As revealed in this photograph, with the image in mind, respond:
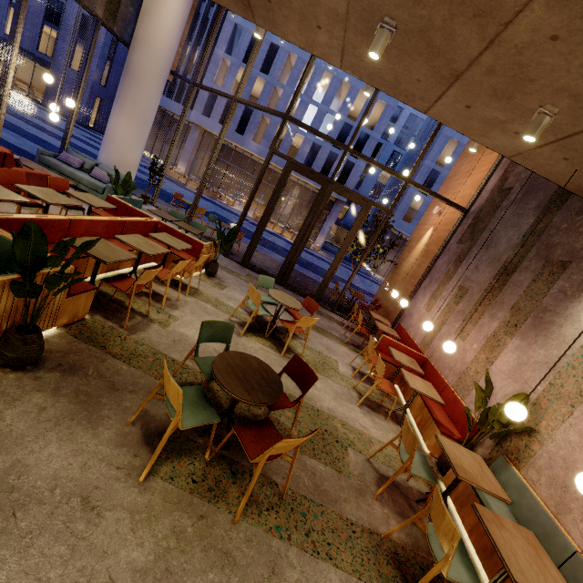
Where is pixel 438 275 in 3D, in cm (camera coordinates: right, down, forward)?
(423, -46, 838)

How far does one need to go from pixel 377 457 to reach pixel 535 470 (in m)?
1.83

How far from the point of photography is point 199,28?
30453mm

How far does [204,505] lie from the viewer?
7.73 ft

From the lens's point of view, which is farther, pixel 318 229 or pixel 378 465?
pixel 318 229

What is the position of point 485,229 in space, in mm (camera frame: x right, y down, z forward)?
(4811, -1544, 7211)

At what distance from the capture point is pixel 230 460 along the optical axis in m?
2.84

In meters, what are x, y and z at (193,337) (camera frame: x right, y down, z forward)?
(-1.50, 0.70, 4.46)

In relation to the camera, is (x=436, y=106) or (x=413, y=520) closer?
(x=413, y=520)

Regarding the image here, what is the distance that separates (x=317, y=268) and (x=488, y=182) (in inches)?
490

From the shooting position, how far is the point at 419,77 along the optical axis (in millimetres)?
3840

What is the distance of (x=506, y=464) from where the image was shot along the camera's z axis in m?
3.79

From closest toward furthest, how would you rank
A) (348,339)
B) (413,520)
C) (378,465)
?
(413,520)
(378,465)
(348,339)

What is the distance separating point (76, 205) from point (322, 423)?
211 inches

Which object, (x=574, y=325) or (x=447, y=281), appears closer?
(x=574, y=325)

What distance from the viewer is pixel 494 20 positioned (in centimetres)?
258

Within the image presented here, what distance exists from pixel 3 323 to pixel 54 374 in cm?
62

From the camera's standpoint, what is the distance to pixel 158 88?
9.49m

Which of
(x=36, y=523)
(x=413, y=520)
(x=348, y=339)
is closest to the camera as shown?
(x=36, y=523)

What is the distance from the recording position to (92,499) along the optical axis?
204cm

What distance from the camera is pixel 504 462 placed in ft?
12.6

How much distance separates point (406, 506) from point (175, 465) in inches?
106

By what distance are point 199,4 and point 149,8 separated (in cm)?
3095
